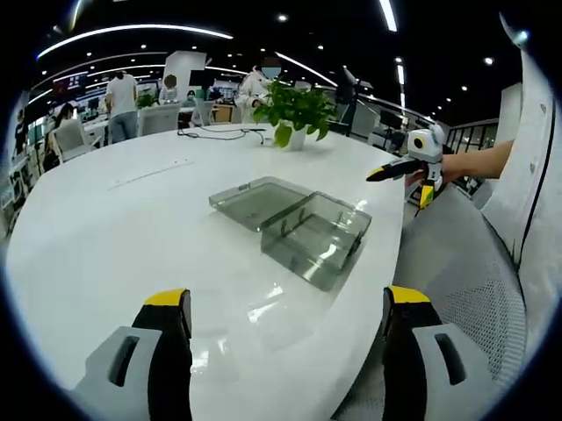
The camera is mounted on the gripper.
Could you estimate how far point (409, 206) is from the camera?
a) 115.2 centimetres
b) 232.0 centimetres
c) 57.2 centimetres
b

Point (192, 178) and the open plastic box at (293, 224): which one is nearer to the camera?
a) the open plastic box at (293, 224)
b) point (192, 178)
a

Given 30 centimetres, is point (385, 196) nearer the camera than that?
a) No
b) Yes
a

